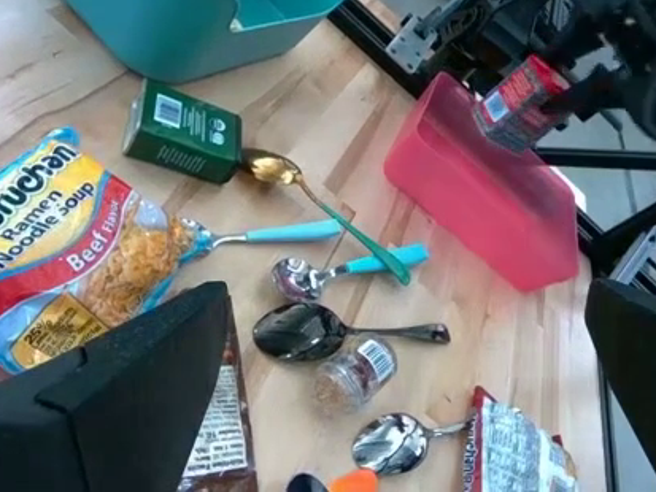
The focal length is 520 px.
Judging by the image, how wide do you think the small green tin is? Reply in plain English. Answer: That'd be about 3 inches.
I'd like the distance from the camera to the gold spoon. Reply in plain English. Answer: Somewhere near 17 inches.
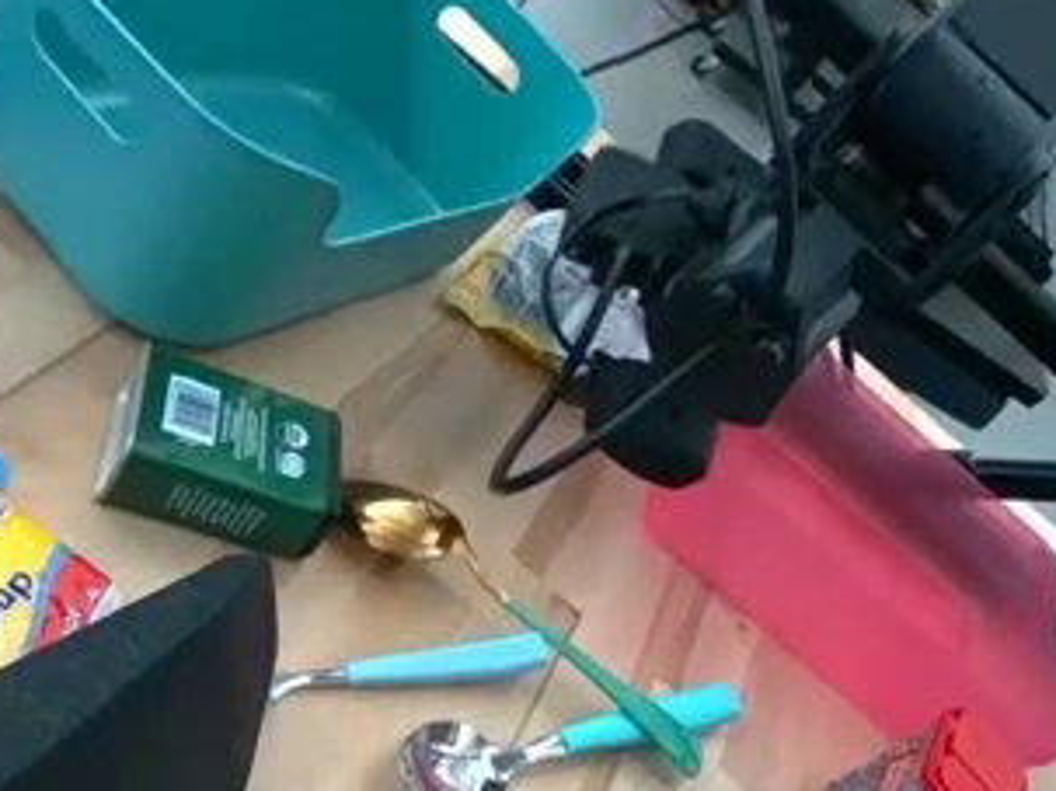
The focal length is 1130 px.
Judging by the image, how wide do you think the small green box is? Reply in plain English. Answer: That'd be about 3 inches.
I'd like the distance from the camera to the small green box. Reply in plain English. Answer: Somewhere near 16 inches.
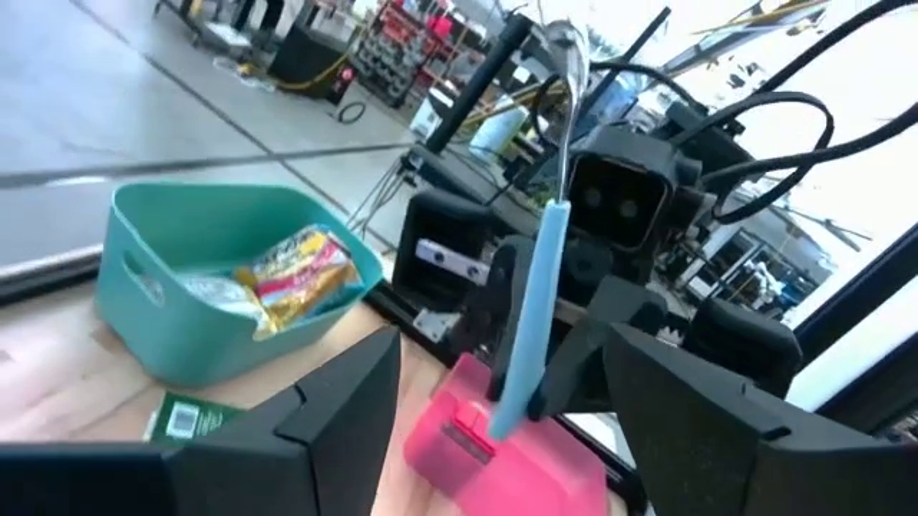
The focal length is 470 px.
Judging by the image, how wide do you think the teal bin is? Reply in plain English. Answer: That'd be about 11 inches.
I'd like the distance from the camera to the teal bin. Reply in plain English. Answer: Somewhere near 20 inches.
